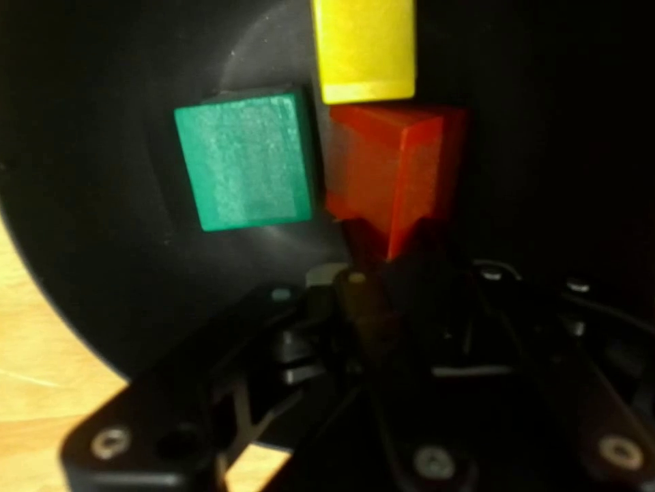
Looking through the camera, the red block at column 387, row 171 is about 15.1 cm away.
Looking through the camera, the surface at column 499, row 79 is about 16.7 cm away.
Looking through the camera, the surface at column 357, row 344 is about 9.2 cm away.
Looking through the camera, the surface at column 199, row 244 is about 19.3 cm away.
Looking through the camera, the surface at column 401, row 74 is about 14.7 cm away.
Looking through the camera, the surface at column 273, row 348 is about 11.0 cm away.
